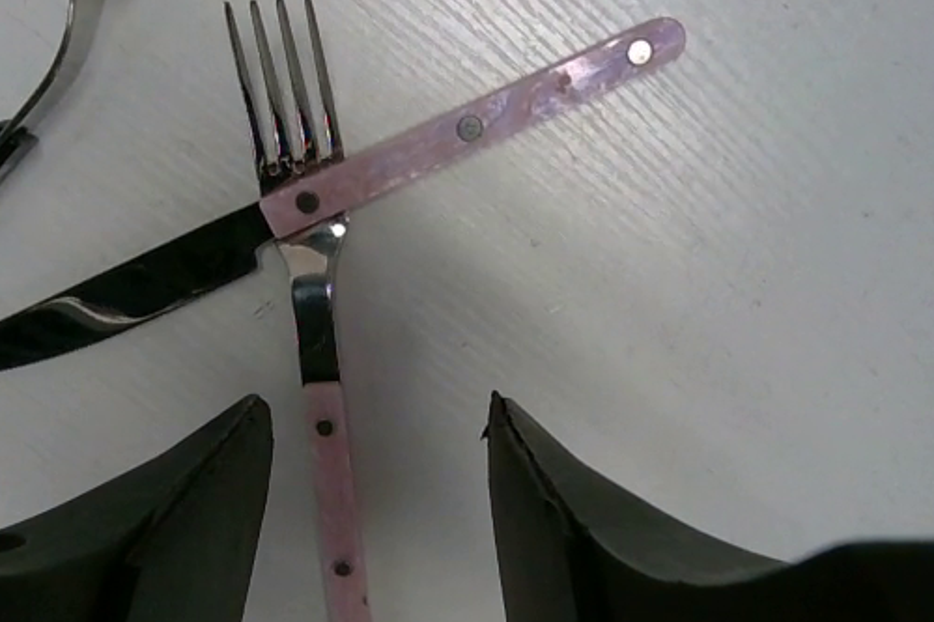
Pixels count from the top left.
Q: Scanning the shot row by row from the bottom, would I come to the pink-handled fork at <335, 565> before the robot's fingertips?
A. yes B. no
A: A.
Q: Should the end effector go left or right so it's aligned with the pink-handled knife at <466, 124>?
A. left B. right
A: B.
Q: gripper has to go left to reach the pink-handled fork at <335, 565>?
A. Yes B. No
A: A.
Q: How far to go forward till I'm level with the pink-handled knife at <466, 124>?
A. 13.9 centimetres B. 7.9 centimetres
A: B.
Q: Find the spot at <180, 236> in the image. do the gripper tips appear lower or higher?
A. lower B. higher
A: A.
